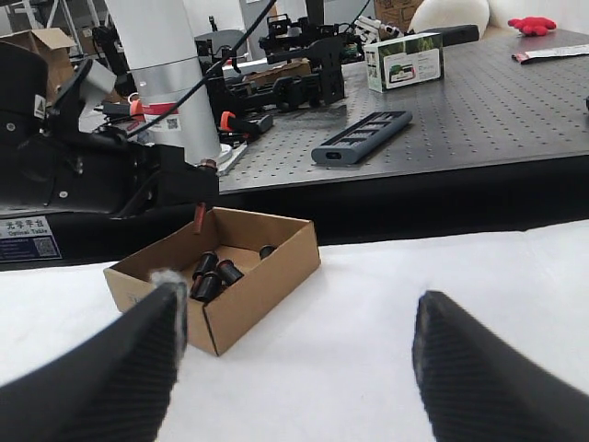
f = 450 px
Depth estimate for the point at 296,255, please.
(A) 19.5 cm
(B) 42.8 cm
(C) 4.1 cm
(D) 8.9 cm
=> B
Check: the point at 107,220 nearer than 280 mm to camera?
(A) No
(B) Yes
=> A
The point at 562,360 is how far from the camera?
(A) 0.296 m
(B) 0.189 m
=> A
